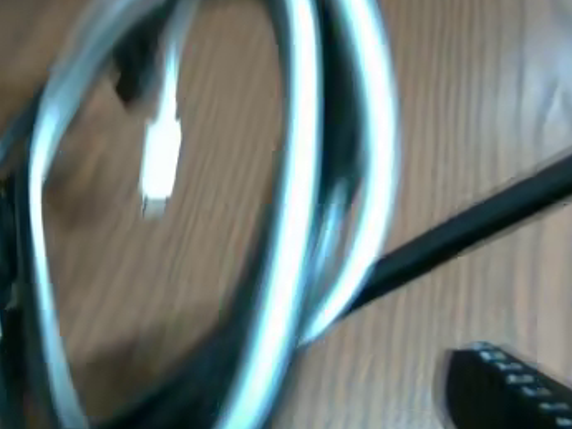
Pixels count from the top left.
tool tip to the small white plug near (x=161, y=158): 0.10 m
